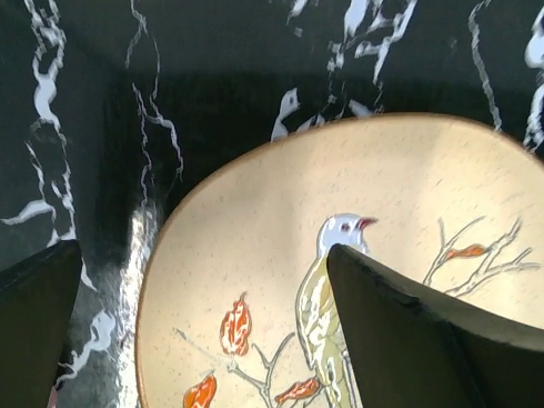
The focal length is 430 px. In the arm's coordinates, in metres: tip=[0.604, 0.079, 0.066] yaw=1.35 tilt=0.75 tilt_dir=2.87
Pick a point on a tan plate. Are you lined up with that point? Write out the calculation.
Tan plate: pixel (244, 376)
Spot straight below the gripper: (202, 239)
Gap right in the picture ≈ 0.020 m
Gap up in the picture ≈ -0.065 m
Picture right, in the arm's axes = (cos(yaw), sin(yaw)) = (cos(1.35), sin(1.35)) = (0.219, 0.976)
Picture up, in the arm's axes = (-sin(yaw), cos(yaw)) = (-0.976, 0.219)
Move = gap right × picture right + gap up × picture up = 0.020 × (0.219, 0.976) + (-0.065) × (-0.976, 0.219) = (0.068, 0.005) m
Goal = tip + move = (0.604, 0.079) + (0.068, 0.005) = (0.672, 0.084) m
Distance to move = √(0.068² + 0.005²) = 0.068 m
Lined up (within 0.02 m)? 0.068 ≥ 0.02, so no
